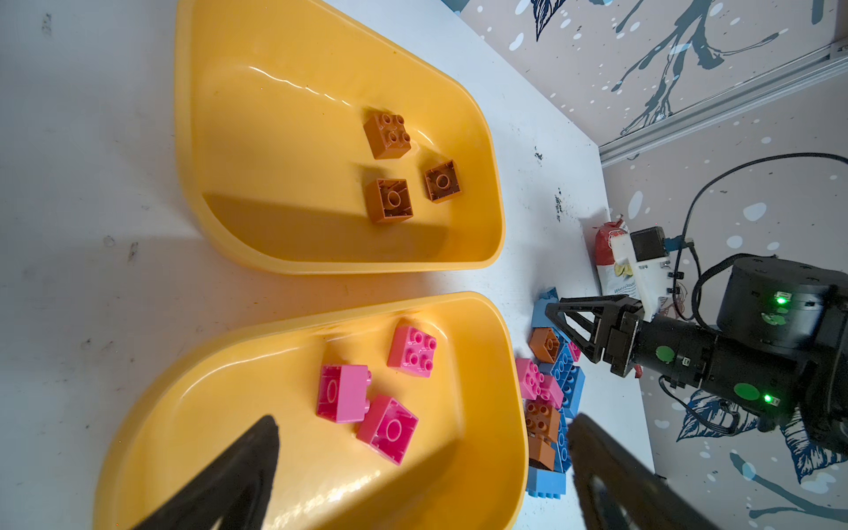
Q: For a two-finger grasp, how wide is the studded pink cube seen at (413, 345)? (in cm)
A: 3.6 cm
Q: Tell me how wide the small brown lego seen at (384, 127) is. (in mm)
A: 35 mm
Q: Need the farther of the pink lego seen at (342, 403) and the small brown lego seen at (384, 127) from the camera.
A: the small brown lego
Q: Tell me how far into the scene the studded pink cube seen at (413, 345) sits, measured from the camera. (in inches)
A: 9.5 in
